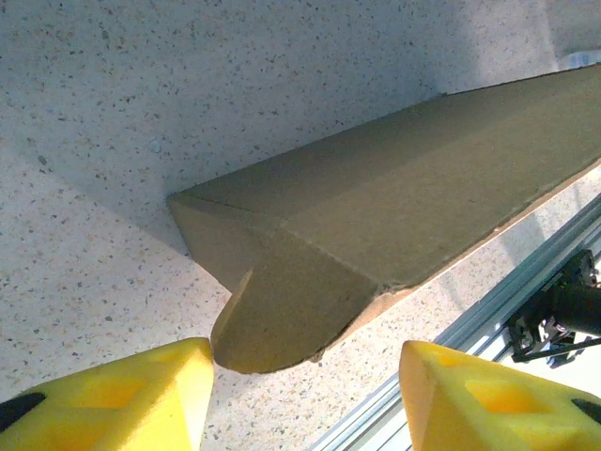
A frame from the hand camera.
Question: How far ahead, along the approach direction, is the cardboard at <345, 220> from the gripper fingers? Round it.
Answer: 3 centimetres more.

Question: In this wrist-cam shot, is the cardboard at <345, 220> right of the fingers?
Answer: yes

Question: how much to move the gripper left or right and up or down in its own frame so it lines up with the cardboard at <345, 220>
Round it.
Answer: Move the gripper 1 centimetre to the right and 2 centimetres up.

